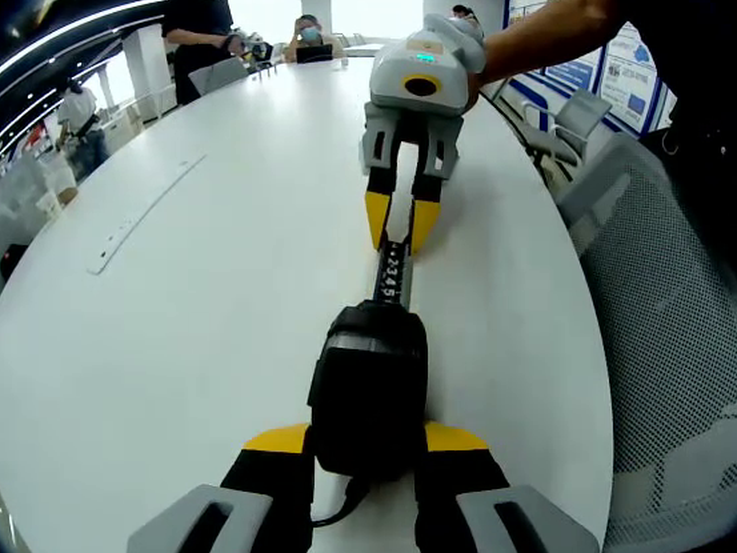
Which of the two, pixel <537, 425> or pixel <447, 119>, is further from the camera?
Pixel <447, 119>
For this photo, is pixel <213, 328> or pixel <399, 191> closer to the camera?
Pixel <213, 328>
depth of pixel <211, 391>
About 17.5 cm
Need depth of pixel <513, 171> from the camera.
About 38.5 cm
